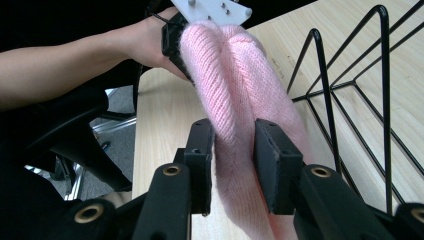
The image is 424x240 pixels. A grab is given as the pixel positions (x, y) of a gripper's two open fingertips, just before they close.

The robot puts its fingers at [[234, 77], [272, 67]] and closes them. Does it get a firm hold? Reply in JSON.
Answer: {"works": false, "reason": "misses"}

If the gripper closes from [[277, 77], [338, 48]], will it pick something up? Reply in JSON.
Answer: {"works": true}

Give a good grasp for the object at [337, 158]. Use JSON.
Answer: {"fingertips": [[287, 70], [328, 56]]}

